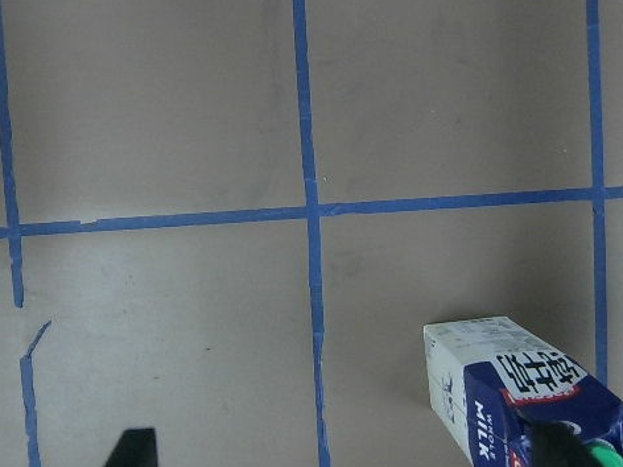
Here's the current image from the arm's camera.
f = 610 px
Input: Judge whether the surface at x=58, y=65 lies more than 32 cm away from the camera. (Y/N)
Output: Y
Input: Distance from the surface at x=49, y=114 to the surface at x=481, y=158? Tell me briefly.
Output: About 35.2 cm.
Input: Depth estimate for the surface at x=481, y=158, please. Tell me briefly.
Output: Close to 50.5 cm.
Input: For the log: distance between the surface at x=284, y=313 and the surface at x=516, y=36? Tell me briefly.
Output: I get 29.4 cm.
